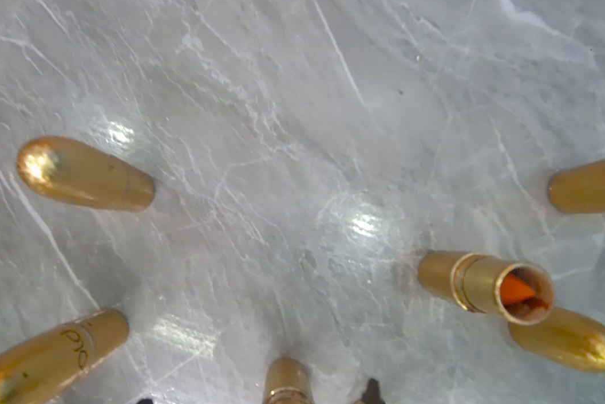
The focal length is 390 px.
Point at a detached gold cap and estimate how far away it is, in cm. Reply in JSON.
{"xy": [572, 340], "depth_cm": 13.2}
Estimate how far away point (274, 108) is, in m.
0.18
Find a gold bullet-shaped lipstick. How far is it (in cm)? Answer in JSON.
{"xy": [41, 367], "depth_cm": 11.3}
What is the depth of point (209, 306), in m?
0.17
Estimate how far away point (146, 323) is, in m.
0.17
